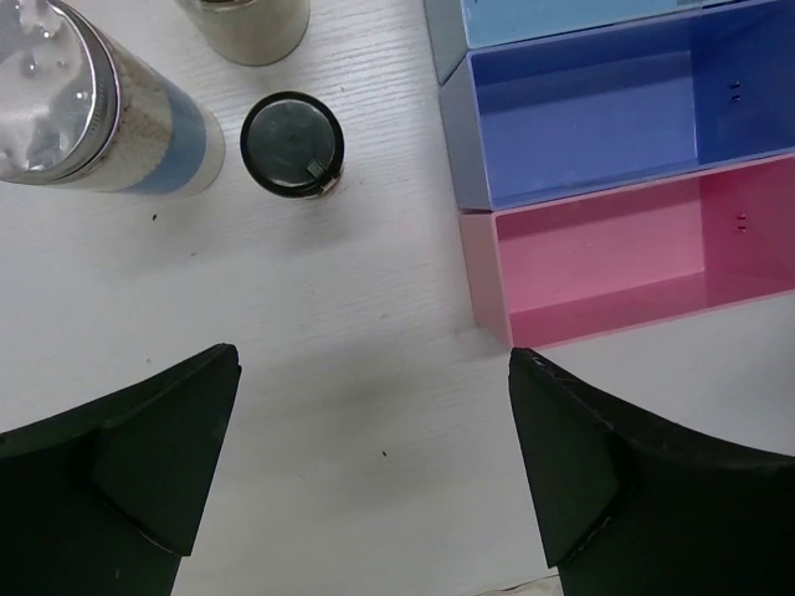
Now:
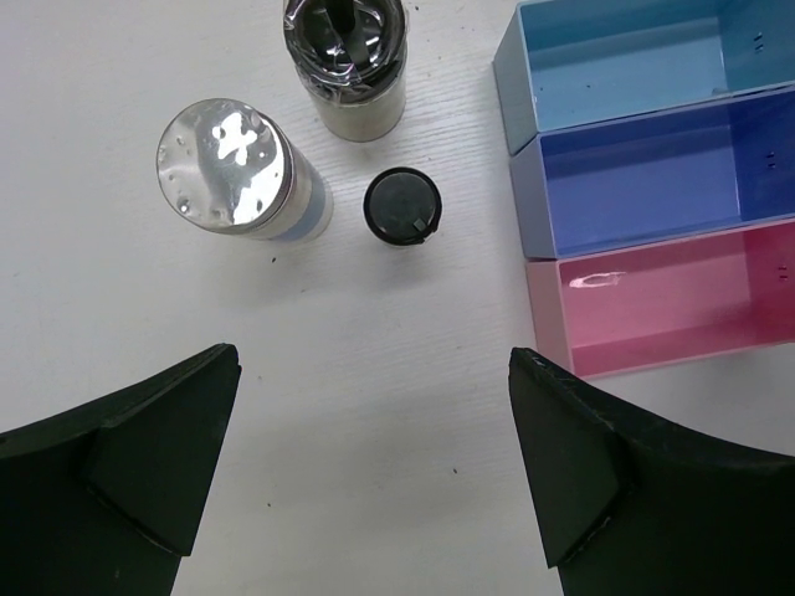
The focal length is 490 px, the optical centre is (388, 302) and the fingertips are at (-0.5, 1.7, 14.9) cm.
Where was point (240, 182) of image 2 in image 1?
[32, 105]
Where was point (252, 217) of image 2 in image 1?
[62, 158]
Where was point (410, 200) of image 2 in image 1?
[300, 136]
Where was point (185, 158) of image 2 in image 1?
out of view
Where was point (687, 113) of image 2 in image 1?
[646, 29]
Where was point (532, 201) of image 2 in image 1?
[464, 141]
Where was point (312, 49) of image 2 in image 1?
out of view
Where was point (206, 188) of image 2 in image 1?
out of view
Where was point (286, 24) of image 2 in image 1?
out of view
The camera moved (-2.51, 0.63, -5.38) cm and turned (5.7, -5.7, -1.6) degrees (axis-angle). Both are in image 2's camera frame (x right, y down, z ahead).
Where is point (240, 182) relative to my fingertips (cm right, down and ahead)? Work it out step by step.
Match in image 1: (32, 105)
Lens distortion: small
Without the rotation = (32, 105) rotated by (-5.7, 5.7, 1.6) degrees = (116, 162)
Parallax in x = 116 - 240 = -124 px
Pixels from centre = 116 - 388 = -272 px
Depth = (focal length × move right - pixels from centre × move ahead) / parallax = (490 × (-2.51) - (-272) × (-5.38)) / (-124) = (-1229.9 - 1463.36) / (-124) = -2693.26 / (-124) = 21.7 cm
Right of the camera = (x - centre x) × depth / focal length = (240 - 388) × 21.7 / 490 = -6.6 cm
Down from the camera = (y - centre y) × depth / focal length = (182 - 302) × 21.7 / 490 = -5.3 cm
From the fingertips = (right, down, depth) - fingertips = (-6.6, -5.3, 21.7) - (-0.5, 1.7, 14.9) = (-6.1, -7.0, 6.8) cm
Between the fingers? no
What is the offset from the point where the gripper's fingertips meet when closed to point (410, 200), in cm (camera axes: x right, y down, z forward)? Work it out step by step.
Match in image 1: (300, 136)
Lens distortion: small
Without the rotation = (300, 136) rotated by (-5.7, 5.7, 1.6) degrees = (355, 189)
Parallax in x = 355 - 410 = -55 px
Pixels from centre = 355 - 388 = -33 px
Depth = (focal length × move right - pixels from centre × move ahead) / parallax = (490 × (-2.51) - (-33) × (-5.38)) / (-55) = (-1229.9 - 177.54) / (-55) = -1407.44 / (-55) = 25.6 cm
Right of the camera = (x - centre x) × depth / focal length = (410 - 388) × 25.6 / 490 = 1.1 cm
Down from the camera = (y - centre y) × depth / focal length = (200 - 302) × 25.6 / 490 = -5.3 cm
From the fingertips = (right, down, depth) - fingertips = (1.1, -5.3, 25.6) - (-0.5, 1.7, 14.9) = (1.6, -7.0, 10.7) cm
Between the fingers? no
